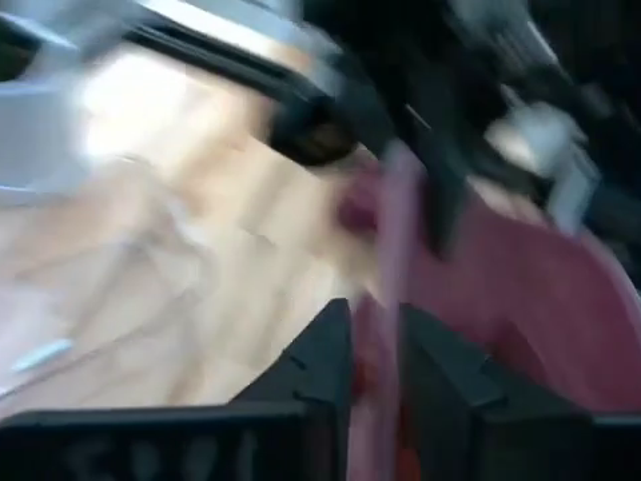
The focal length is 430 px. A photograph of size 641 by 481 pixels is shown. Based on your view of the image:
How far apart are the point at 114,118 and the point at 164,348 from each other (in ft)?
1.128

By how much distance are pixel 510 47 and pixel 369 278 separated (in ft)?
1.163

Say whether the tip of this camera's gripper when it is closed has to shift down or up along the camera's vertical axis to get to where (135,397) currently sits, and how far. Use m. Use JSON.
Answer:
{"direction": "down", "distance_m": 0.116}

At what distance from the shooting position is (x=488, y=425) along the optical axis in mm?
56

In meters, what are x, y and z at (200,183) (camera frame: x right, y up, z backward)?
(-0.150, 0.072, -0.554)

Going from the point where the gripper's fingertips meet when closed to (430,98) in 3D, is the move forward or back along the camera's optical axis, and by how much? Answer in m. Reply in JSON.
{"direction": "forward", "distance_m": 0.082}

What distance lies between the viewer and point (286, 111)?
241mm

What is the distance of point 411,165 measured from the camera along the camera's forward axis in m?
0.194

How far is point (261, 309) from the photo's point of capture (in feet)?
1.514

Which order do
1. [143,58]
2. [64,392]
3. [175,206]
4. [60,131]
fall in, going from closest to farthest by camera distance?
[64,392] → [60,131] → [175,206] → [143,58]

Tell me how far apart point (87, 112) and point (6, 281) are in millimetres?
267

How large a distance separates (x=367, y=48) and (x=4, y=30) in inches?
13.55

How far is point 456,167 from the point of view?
7.30 inches

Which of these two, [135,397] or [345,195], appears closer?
[135,397]

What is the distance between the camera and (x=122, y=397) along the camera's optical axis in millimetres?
375

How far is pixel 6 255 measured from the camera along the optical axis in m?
0.430

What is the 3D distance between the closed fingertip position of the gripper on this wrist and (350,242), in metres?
0.445

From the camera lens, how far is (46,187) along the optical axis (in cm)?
47.0

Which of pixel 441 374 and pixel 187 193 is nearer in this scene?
pixel 441 374

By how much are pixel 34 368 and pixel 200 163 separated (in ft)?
0.993

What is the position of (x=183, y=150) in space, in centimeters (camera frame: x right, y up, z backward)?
(-18.1, 12.0, -58.3)

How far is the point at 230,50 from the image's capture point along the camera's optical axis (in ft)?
2.433

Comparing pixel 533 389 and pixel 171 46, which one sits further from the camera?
pixel 171 46

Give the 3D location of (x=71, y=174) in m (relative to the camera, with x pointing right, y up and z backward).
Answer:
(-0.275, 0.073, -0.488)

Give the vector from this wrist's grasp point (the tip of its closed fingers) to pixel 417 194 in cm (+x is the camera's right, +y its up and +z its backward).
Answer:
(2.8, 4.1, -8.3)

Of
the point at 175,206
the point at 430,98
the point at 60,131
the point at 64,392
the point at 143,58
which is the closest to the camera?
the point at 430,98
